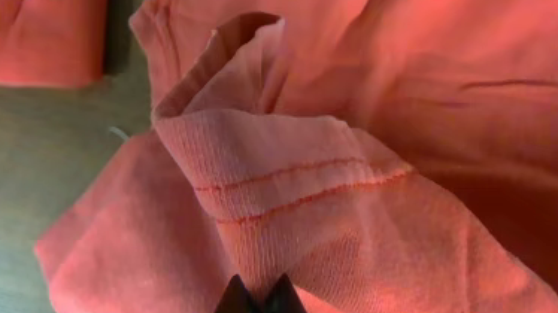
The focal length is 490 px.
Query: Depth of the spot at (x=115, y=136) from the viewer?
(a) 1142 millimetres
(b) 295 millimetres
(c) 580 millimetres
(d) 2248 millimetres
Result: b
Query: What's the camera's distance to the spot at (x=2, y=309)?
(a) 592 millimetres
(b) 419 millimetres
(c) 297 millimetres
Result: c
Query: which is deeper the spot at (x=248, y=303) or the spot at (x=124, y=118)
(a) the spot at (x=248, y=303)
(b) the spot at (x=124, y=118)
Result: b
Query: From where this photo was taken, how far away is the spot at (x=312, y=105)?
(a) 1209 millimetres
(b) 594 millimetres
(c) 292 millimetres
Result: c
Query: Estimate the real-world distance between the spot at (x=115, y=136) and the spot at (x=248, y=303).
(a) 377 millimetres
(b) 238 millimetres
Result: b
Query: How far does the camera sit from the spot at (x=533, y=111)?
(a) 191 millimetres
(b) 124 millimetres
(c) 454 millimetres
(d) 294 millimetres
Result: d
Query: What is the distance between the camera and the spot at (x=530, y=18)?
(a) 160 millimetres
(b) 288 millimetres
Result: b
